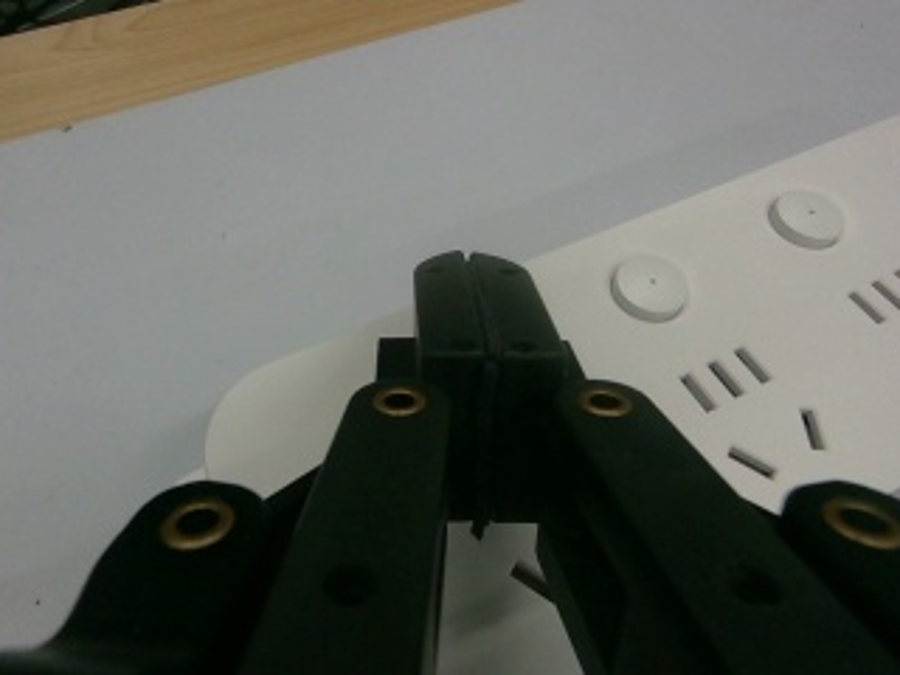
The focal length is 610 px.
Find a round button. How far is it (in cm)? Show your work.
Pixel: (651, 288)
Edge pixels: (623, 262), (675, 313)
Apparent size = sqrt((675 - 623)**2 + (313 - 262)**2) = 73 px
Actual size ~ 1.5 cm
Distance = focal length * actual size / apparent size = 610 * 1.5 / 73 = 12.5 cm
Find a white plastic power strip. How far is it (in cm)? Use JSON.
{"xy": [800, 305], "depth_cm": 12.1}
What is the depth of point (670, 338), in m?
0.12
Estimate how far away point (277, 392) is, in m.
0.11
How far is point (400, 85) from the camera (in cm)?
21.0
